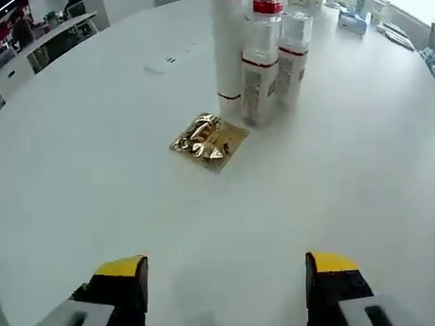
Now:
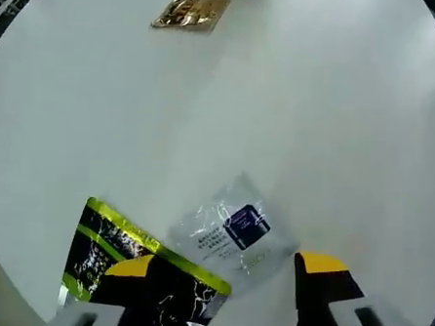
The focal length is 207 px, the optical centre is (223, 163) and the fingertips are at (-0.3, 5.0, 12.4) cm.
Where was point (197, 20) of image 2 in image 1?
[210, 154]
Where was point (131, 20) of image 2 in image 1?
[154, 129]
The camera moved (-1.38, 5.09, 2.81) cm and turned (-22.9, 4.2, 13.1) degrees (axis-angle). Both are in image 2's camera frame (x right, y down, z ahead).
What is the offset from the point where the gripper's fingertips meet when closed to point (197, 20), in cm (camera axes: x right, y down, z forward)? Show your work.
Match in image 1: (210, 154)
Lens distortion: too large to triangulate
Depth ≈ 15.9 cm
Right of the camera ≈ -2.5 cm
Down from the camera ≈ -13.5 cm
From the fingertips = (right, down, depth) - fingertips = (-2.5, -13.5, 15.9) - (-0.3, 5.0, 12.4) = (-2.2, -18.5, 3.5) cm
Would the fingertips close on that exact spot? no
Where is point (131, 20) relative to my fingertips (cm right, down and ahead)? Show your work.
Match in image 1: (154, 129)
Lens distortion: too large to triangulate
Depth ≈ 16.7 cm
Right of the camera ≈ -10.0 cm
Down from the camera ≈ -15.5 cm
From the fingertips = (right, down, depth) - fingertips = (-10.0, -15.5, 16.7) - (-0.3, 5.0, 12.4) = (-9.7, -20.5, 4.3) cm
Would the fingertips close on that exact spot? no
